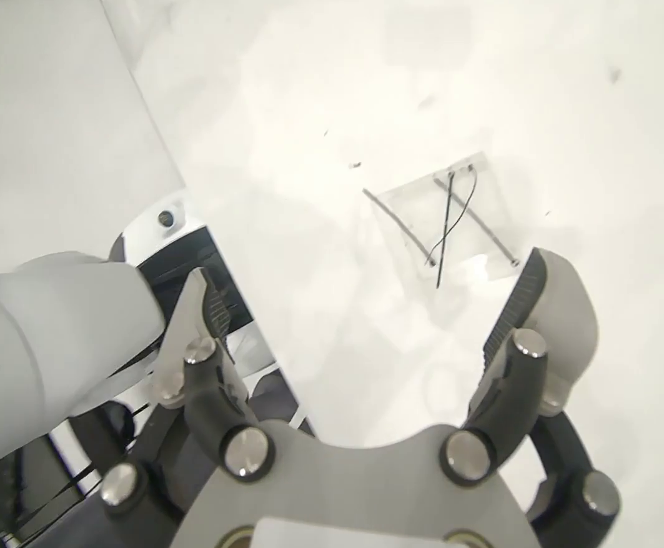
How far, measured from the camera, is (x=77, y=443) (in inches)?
58.30

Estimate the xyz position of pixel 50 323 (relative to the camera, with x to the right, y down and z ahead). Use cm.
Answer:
(-35.2, 6.2, 37.6)

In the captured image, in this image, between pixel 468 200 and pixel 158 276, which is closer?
pixel 468 200

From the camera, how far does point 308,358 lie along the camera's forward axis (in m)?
0.345

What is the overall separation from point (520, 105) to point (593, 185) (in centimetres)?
7.8

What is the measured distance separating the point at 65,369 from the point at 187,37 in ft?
1.400

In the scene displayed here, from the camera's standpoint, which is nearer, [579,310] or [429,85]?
[579,310]

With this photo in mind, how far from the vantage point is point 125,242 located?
0.927 m

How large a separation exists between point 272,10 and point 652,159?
338mm

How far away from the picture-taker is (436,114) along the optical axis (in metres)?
0.226

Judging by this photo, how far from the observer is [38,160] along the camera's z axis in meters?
1.697

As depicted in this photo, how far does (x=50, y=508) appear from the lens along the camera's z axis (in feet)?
4.309

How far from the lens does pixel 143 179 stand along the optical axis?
53.14 inches

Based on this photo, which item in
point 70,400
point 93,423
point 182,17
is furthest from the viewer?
point 93,423

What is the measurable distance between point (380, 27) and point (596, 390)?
0.347 meters

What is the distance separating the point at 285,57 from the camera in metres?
0.269

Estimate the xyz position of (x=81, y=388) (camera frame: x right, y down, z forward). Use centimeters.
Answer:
(-32.7, 15.0, 39.9)
